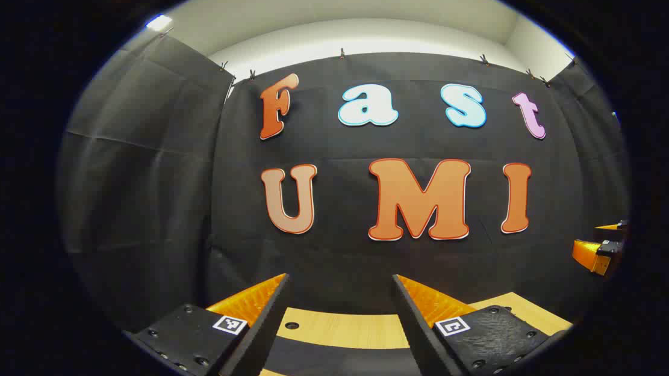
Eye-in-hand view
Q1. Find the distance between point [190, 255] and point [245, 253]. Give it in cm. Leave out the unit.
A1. 28.0

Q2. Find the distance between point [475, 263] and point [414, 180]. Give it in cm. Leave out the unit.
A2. 39.3

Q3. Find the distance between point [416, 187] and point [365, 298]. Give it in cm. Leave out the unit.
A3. 49.5

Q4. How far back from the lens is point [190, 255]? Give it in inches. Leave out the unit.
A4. 25.4

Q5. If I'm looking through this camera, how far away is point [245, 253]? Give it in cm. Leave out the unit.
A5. 78.8

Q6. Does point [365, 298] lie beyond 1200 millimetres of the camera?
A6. no

